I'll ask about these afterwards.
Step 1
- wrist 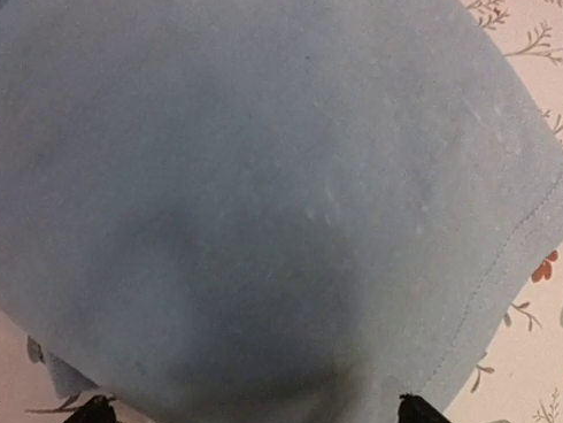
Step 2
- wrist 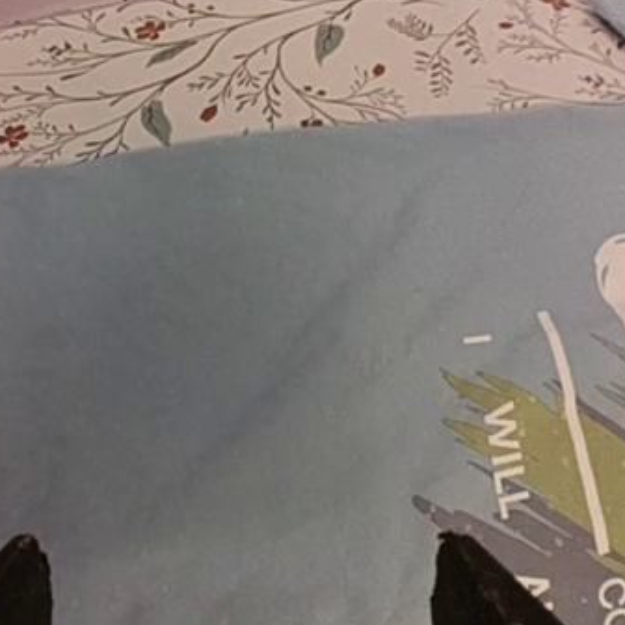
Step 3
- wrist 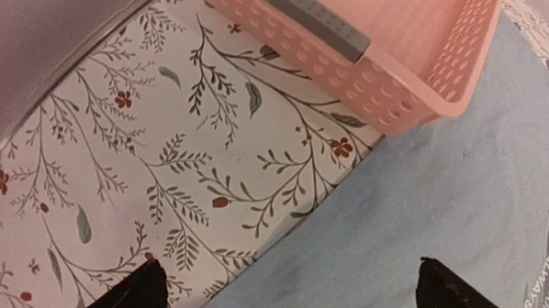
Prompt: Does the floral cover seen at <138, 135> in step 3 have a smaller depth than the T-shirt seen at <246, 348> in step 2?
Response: Yes

